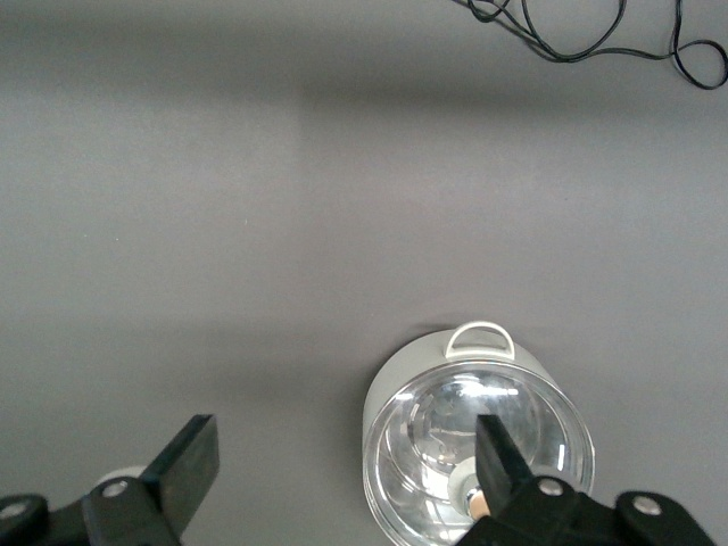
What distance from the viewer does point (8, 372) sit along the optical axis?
597 millimetres

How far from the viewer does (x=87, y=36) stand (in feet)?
1.77

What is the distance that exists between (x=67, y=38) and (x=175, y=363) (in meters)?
0.43

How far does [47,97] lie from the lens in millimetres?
548

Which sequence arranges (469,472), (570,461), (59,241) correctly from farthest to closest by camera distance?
(59,241)
(570,461)
(469,472)

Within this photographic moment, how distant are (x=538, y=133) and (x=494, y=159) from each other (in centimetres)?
6.2

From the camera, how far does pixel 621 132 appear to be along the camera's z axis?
0.54 metres

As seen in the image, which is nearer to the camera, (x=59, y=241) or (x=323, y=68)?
(x=323, y=68)

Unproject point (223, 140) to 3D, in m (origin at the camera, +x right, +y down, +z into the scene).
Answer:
(-0.180, -0.168, 0.550)

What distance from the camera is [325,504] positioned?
0.61 metres

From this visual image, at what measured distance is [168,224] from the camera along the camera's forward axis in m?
0.56

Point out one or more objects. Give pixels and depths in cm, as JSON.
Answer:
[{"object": "white pot", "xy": [428, 419], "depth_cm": 56.8}]

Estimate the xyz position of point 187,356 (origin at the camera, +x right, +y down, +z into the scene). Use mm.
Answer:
(-241, 110, 588)

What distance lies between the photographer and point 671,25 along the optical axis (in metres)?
0.52

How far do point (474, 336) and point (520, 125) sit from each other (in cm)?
26.9

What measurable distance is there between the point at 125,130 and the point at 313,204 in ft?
0.84

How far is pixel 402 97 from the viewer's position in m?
0.54
